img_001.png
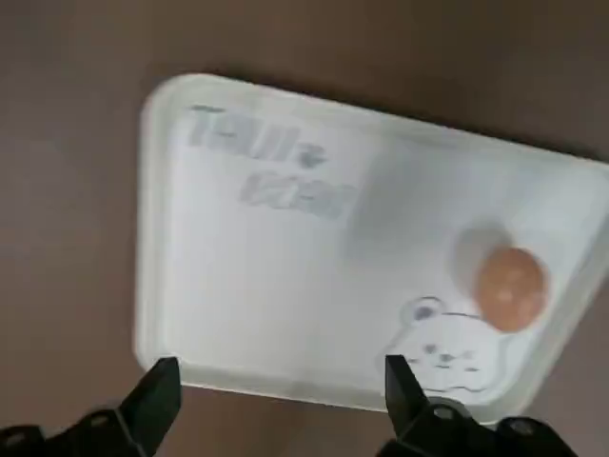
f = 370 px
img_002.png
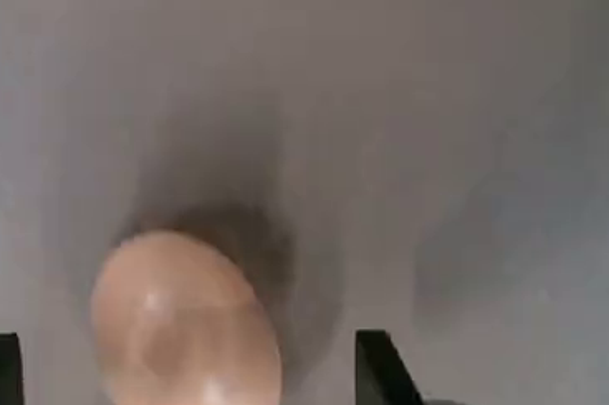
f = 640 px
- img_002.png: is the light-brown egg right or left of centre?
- Left
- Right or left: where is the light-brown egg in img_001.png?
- Right
